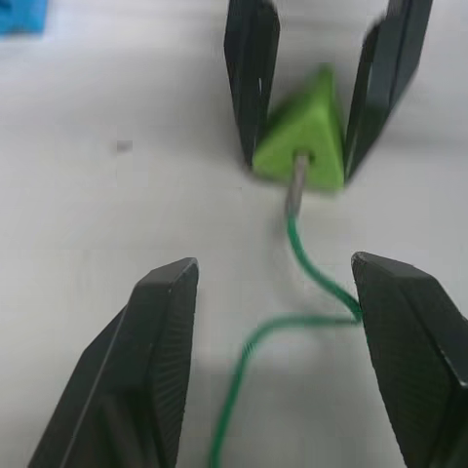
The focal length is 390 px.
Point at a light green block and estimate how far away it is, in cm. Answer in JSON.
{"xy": [299, 137], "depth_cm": 12.1}
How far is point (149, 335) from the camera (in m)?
0.063
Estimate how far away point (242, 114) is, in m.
0.122
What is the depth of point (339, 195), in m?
0.135
